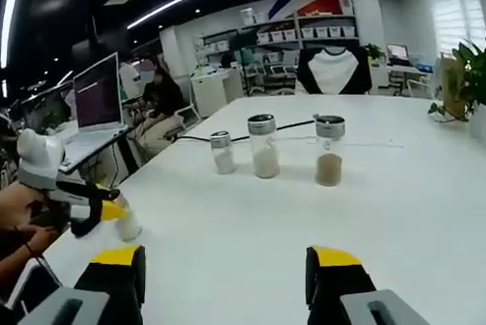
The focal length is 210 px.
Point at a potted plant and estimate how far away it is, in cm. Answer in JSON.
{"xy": [373, 51], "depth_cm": 211.9}
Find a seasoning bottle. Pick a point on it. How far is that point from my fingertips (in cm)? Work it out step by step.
Where the fingertips would meet: pixel (242, 240), depth ≈ 12.8 cm
Seasoning bottle: pixel (220, 140), depth ≈ 44.6 cm
Ahead = object depth - fingertip depth = 44.6 - 12.8 = 31.8 cm
Right of the fingertips ≈ -2.1 cm
Down from the fingertips ≈ -8.8 cm
Distance = sqrt(ahead^2 + right^2 + down^2) = sqrt(31.8^2 + (-2.1)^2 + (-8.8)^2) = 33.1 cm
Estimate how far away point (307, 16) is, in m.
3.729
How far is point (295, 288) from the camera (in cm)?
20.3
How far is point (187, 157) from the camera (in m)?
0.605
